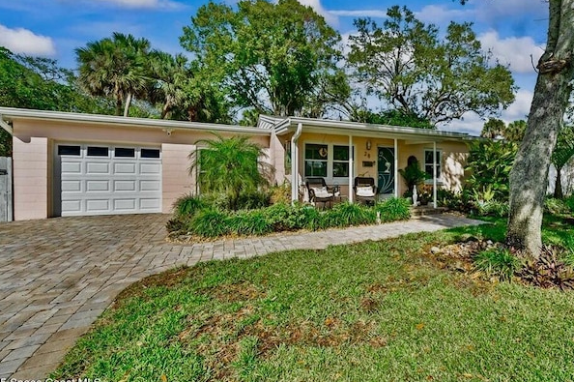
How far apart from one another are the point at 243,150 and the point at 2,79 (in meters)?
12.0

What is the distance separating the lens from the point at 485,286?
3590 millimetres

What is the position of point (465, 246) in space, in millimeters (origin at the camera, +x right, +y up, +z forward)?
(2933, -911, 5013)

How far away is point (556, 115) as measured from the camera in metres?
4.07

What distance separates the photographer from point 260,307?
10.1 ft

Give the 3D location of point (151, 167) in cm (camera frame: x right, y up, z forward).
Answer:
(-462, 79, 1002)

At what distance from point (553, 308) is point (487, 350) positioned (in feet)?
4.34

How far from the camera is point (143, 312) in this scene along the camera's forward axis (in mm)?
2951

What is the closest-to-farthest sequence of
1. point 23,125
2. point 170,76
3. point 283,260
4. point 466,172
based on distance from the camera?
point 283,260 → point 23,125 → point 466,172 → point 170,76

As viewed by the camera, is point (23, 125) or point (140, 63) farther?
point (140, 63)

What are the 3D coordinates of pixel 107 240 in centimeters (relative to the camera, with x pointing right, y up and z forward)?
(-376, -103, 613)

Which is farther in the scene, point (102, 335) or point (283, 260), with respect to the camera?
point (283, 260)

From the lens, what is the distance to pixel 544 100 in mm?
4114

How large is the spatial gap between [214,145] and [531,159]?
21.8ft

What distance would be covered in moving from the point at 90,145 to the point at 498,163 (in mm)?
13241

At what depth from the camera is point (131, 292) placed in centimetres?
351

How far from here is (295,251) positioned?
5.19 m

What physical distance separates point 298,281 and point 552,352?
7.77ft

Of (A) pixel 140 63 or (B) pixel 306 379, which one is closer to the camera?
(B) pixel 306 379

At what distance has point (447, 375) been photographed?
210 cm

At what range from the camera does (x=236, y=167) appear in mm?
7874

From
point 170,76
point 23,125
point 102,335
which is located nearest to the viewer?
point 102,335

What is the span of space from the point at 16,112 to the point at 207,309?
29.4 feet
